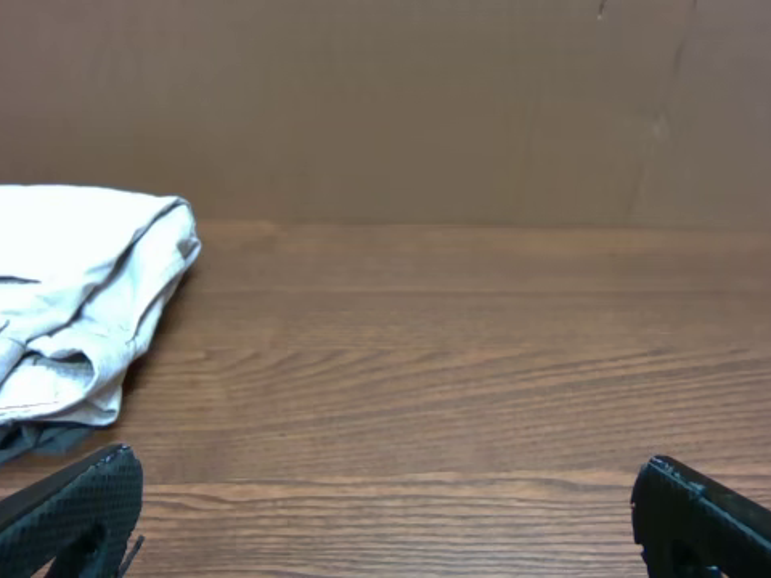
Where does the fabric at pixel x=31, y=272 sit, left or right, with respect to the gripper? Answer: left
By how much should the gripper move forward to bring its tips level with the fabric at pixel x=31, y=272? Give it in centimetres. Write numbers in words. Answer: twenty-five centimetres
